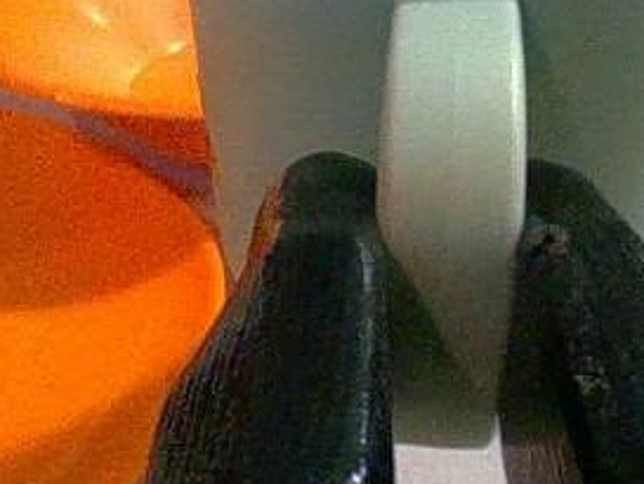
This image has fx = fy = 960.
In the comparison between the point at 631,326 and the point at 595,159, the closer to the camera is the point at 631,326.
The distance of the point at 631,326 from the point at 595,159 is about 53 millimeters.
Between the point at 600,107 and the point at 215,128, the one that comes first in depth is the point at 600,107.
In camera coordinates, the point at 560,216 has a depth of 80 millimeters.
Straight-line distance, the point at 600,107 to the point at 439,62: 35 millimeters.
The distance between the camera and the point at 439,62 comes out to 82 millimeters.
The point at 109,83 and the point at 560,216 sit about 255 millimeters from each other.
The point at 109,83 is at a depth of 313 millimeters.
